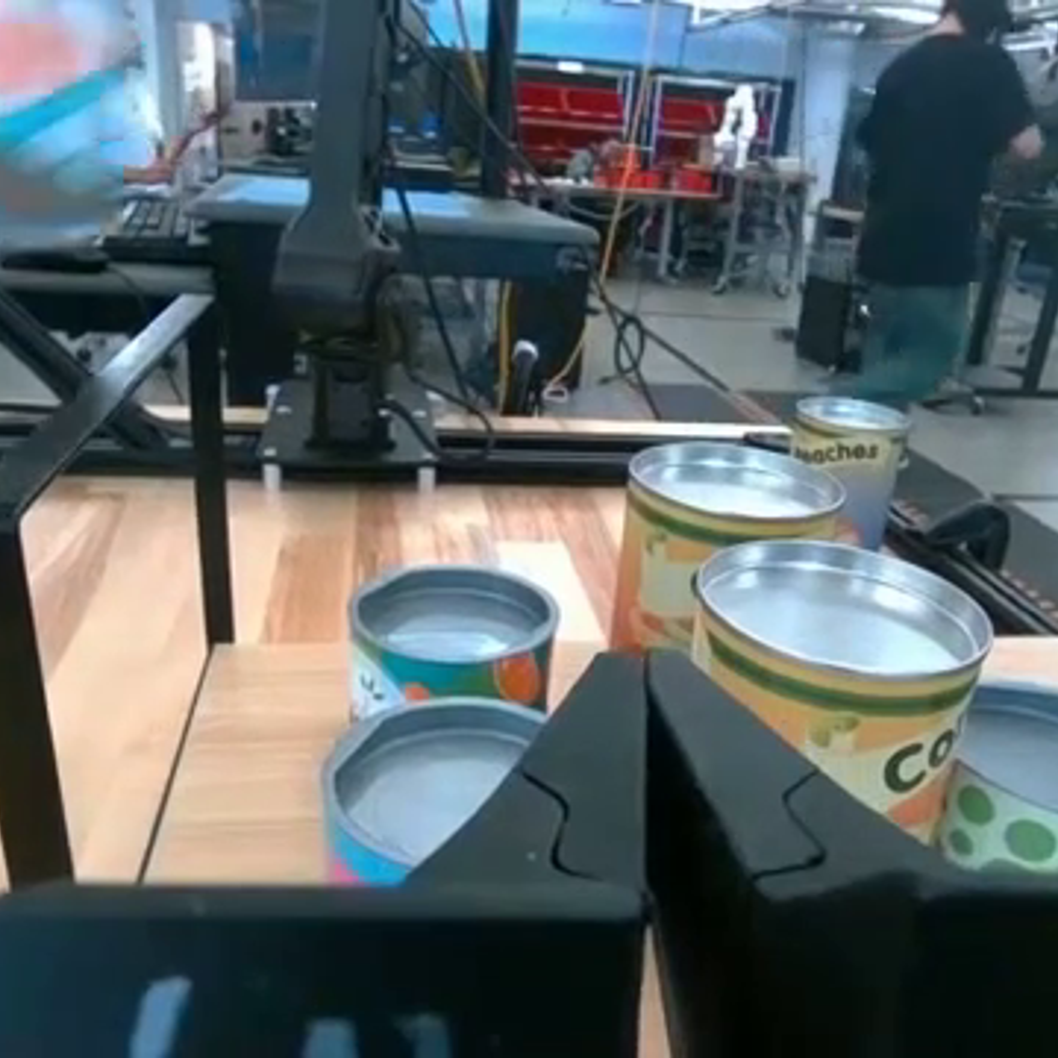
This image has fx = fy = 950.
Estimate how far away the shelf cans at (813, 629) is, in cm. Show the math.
Physical size ≈ 6.9 cm
Endpoints: (711, 559), (956, 727)
Size in pixels = sqrt((956 - 711)^2 + (727 - 559)^2) = 297 px
Depth = focal length * physical size / size in pixels = 950 * 6.9 / 297 = 22.1 cm
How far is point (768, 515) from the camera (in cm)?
29.9
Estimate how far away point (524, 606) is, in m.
0.31
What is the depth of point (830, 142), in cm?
434.5
